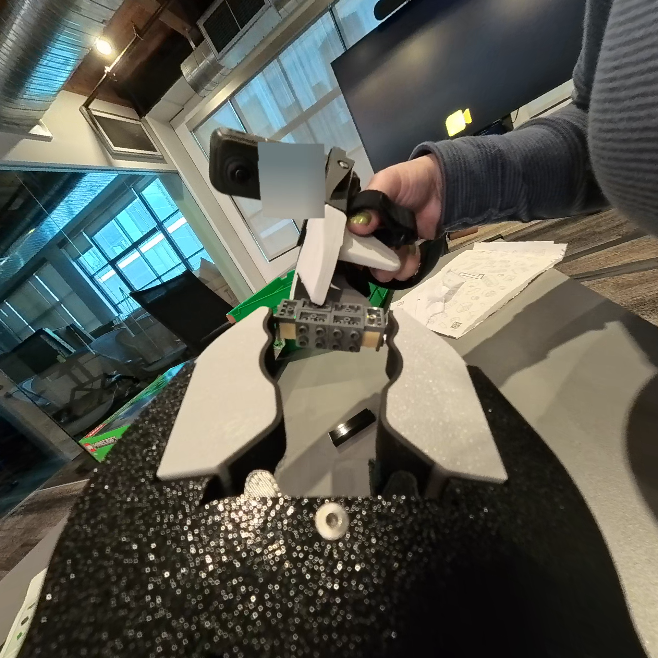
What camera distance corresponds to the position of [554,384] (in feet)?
0.723

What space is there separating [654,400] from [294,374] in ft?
1.321

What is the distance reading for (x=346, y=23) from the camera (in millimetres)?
3034

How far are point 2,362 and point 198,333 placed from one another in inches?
217.76

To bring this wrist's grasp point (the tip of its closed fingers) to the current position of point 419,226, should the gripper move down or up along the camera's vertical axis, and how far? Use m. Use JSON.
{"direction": "up", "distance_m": 0.079}

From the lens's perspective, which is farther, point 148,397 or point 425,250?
point 148,397

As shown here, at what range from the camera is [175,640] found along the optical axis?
38 mm

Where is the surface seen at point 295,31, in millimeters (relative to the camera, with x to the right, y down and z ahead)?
(-372, -3282, 3040)

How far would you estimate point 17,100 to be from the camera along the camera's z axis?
209.0 cm

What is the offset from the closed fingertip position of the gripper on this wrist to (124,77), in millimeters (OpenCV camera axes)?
(-2301, -2816, 2963)

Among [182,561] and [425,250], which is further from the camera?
[425,250]

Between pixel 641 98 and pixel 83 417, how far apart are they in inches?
133.95

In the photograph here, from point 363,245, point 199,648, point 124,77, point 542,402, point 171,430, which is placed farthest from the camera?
point 124,77

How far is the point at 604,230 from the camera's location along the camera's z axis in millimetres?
1736

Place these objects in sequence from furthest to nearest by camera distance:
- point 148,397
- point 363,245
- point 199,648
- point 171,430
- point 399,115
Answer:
point 399,115
point 148,397
point 363,245
point 171,430
point 199,648

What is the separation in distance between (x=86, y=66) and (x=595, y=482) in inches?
171.32

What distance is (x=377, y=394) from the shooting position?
12.54 inches

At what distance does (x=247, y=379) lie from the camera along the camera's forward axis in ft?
0.279

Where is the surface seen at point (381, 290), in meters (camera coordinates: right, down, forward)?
(0.097, -0.072, 0.511)

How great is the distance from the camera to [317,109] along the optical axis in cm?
345.7

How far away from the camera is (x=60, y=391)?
9.764 ft

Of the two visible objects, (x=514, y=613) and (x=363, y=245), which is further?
(x=363, y=245)

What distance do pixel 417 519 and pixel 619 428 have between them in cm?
20.8

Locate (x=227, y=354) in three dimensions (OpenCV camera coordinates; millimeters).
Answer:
(-35, 9, 95)

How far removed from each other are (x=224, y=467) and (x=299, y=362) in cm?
45.0

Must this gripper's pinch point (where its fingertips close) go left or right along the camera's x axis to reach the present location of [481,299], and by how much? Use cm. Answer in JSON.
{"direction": "right", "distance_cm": 20.1}

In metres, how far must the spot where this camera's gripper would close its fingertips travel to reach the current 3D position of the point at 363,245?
0.049
